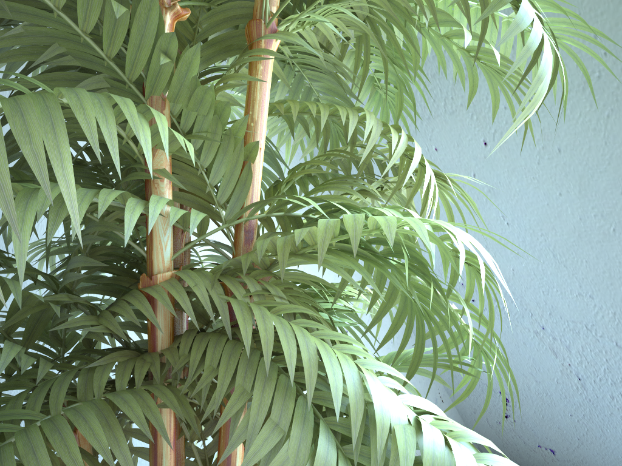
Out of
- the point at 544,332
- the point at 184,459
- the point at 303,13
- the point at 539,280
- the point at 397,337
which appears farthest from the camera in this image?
the point at 397,337

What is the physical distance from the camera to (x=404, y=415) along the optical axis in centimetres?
39

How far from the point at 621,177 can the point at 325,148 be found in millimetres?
840

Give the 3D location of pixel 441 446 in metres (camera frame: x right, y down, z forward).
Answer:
(0.09, 0.14, 0.36)

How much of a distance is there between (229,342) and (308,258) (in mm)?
104

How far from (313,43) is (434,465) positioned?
19.3 inches

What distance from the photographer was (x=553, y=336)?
1663 mm

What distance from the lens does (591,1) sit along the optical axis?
40.4 inches

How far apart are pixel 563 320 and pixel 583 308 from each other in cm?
10

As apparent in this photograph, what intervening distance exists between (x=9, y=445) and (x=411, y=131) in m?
1.36

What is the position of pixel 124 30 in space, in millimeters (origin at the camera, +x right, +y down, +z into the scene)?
(-148, -161, 427)

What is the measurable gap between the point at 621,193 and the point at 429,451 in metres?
1.10

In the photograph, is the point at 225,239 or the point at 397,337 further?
the point at 397,337

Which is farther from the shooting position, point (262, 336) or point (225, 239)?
point (225, 239)

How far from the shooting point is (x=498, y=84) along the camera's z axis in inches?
26.2

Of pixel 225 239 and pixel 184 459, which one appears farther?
pixel 225 239

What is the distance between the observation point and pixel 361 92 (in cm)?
84

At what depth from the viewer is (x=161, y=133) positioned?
15.7 inches

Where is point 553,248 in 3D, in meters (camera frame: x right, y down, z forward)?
(0.65, 0.04, 1.45)

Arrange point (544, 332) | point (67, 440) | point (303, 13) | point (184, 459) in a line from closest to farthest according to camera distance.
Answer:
point (67, 440) < point (303, 13) < point (184, 459) < point (544, 332)

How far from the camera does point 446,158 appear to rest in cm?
152

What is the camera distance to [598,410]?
1728 mm

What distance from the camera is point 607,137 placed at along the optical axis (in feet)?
3.82
